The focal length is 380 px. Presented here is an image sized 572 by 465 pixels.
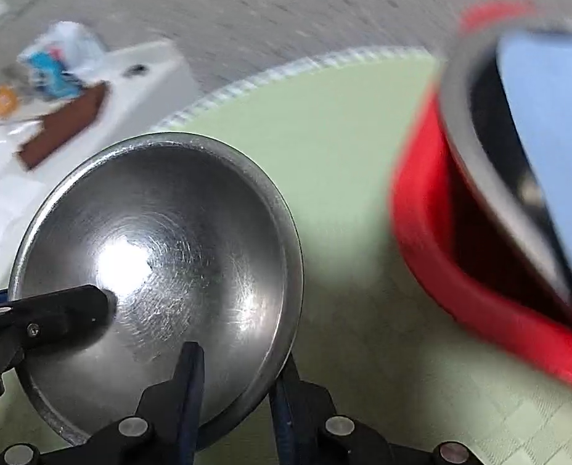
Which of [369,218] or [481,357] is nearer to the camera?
[481,357]

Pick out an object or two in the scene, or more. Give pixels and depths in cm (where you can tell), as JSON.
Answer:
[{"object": "red rack", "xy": [474, 295], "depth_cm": 9.4}, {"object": "steel dish", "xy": [487, 140]}]

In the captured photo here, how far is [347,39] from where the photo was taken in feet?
1.556

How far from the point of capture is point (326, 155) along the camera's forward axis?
0.840 ft

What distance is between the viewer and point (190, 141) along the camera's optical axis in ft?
0.421

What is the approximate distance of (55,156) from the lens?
0.545 metres

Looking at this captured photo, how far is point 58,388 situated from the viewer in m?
0.112

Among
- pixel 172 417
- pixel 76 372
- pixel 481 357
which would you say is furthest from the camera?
pixel 481 357

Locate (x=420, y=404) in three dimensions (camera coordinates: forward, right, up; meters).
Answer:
(0.151, 0.063, -0.076)

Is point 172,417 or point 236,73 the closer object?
point 172,417

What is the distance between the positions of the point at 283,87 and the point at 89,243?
23.3 cm

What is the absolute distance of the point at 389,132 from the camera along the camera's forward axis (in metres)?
0.253

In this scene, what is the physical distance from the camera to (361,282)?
0.196 meters

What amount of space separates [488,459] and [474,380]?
38 mm

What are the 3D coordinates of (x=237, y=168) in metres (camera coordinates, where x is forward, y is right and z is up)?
(0.122, -0.016, 0.021)

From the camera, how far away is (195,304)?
130mm

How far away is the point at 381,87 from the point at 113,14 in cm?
56.7

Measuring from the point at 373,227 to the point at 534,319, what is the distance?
13.4cm
